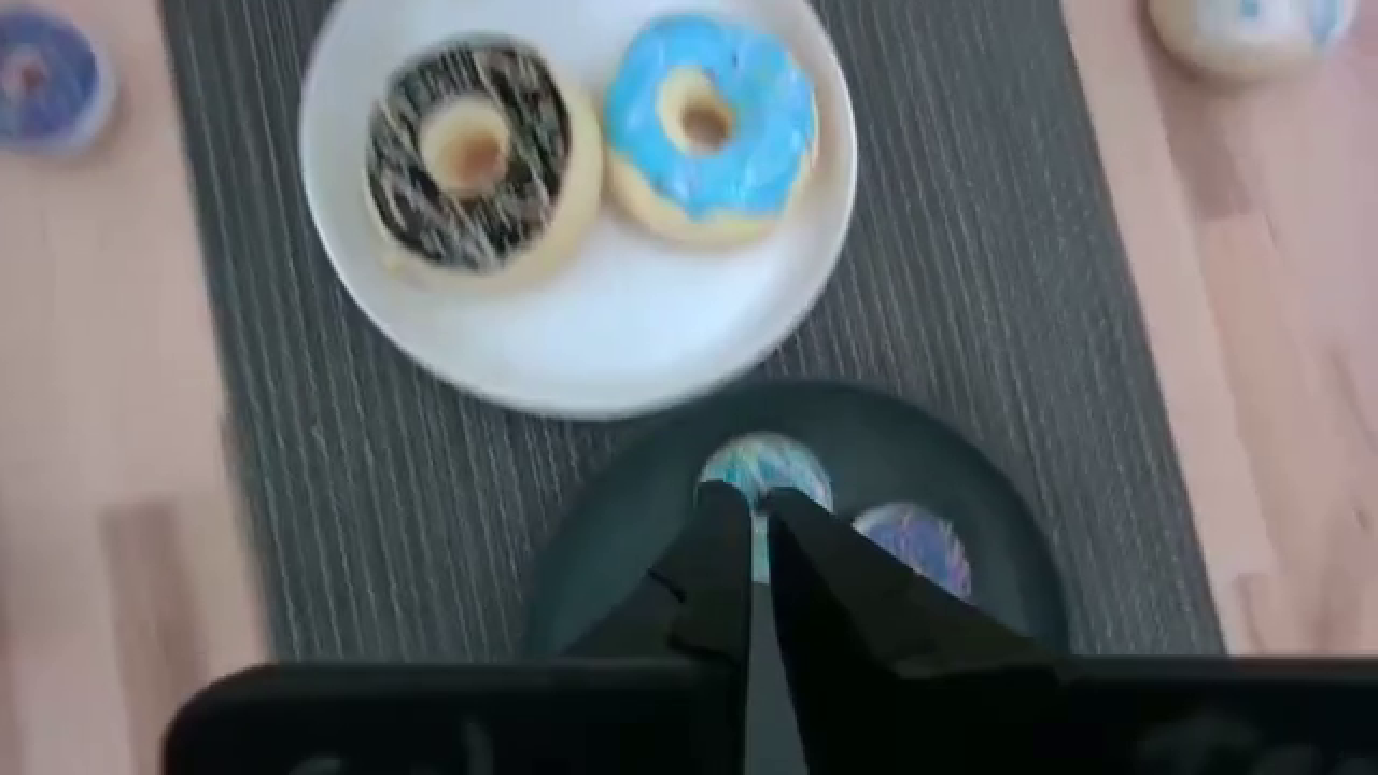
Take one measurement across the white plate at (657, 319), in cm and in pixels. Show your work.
Real span ~ 18.8 cm
Edges: (311, 208), (851, 208)
Apparent span = 851 - 311 = 540 px
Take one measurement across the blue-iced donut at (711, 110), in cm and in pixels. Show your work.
Real span ~ 7.4 cm
Edges: (605, 106), (811, 157)
Apparent span = sqrt((811 - 605)**2 + (157 - 106)**2) = 212 px
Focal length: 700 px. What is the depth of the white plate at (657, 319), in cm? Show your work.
Depth = focal length * real span / apparent span = 700 * 18.8 / 540 = 24.4 cm
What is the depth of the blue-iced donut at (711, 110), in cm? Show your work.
Depth = focal length * real span / apparent span = 700 * 7.4 / 212 = 24.4 cm
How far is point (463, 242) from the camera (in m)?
0.227
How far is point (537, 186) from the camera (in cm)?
22.3
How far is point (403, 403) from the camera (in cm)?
25.6
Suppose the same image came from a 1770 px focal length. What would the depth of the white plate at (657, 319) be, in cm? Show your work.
Depth = focal length * real span / apparent span = 1770 * 18.8 / 540 = 61.6 cm
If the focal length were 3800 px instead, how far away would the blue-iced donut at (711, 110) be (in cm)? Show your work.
Depth = focal length * real span / apparent span = 3800 * 7.4 / 212 = 132.6 cm
